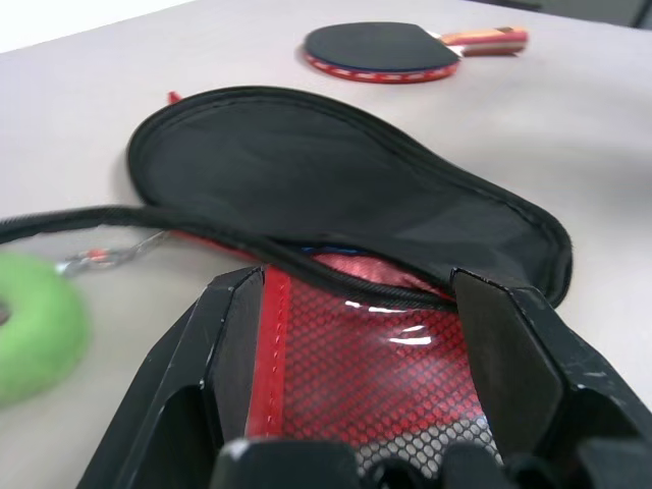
Question: What depth would a depth sensor at the camera report for the spot at pixel (300, 356)?
Answer: About 144 mm

Question: Compared with the spot at pixel (142, 137), is the spot at pixel (291, 351) farther from the camera?
Answer: No

Question: Depth order question: does the spot at pixel (114, 170) come after the spot at pixel (342, 305) going away from the camera?
Answer: Yes

Question: The spot at pixel (495, 307) is how far from the camera?
Answer: About 80 mm

Question: Depth of the spot at pixel (180, 325) from the viewer?
Answer: About 70 mm

Question: Now find how far the spot at pixel (142, 137) is from the spot at pixel (291, 351).
Answer: About 202 mm

Question: How long would a straight line from the spot at pixel (342, 305) to the spot at pixel (180, 325) be?
Answer: About 97 mm

